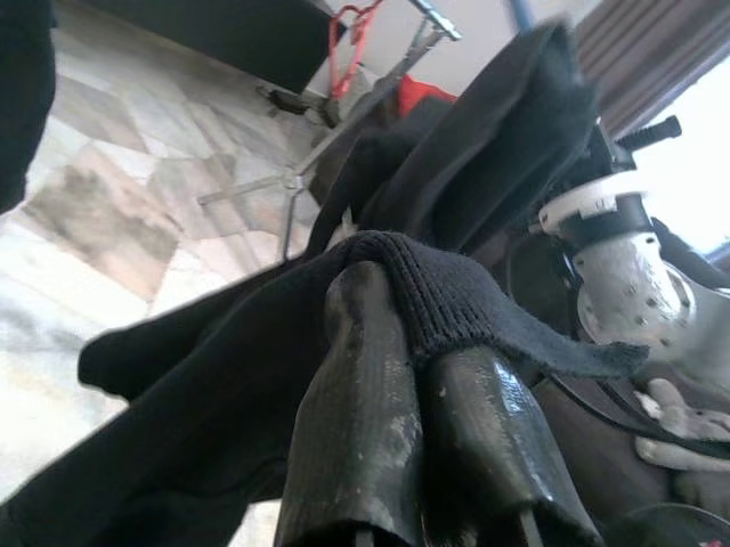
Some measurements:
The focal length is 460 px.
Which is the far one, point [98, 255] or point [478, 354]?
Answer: Point [98, 255].
